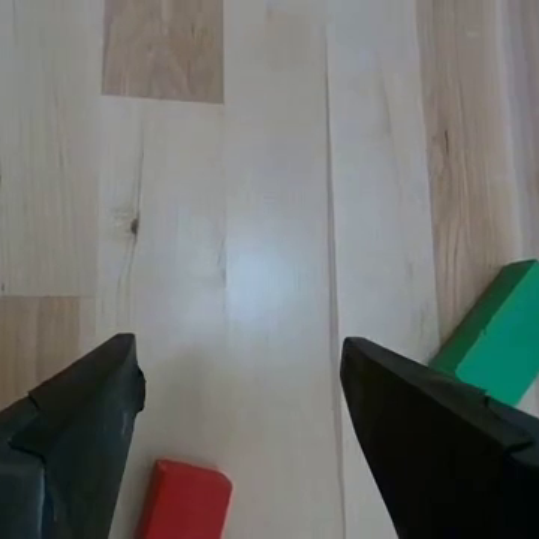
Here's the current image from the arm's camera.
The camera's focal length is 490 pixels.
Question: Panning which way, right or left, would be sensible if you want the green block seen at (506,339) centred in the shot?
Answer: right

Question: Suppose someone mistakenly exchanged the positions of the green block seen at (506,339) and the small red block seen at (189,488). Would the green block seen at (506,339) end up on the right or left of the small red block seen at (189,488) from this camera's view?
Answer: left

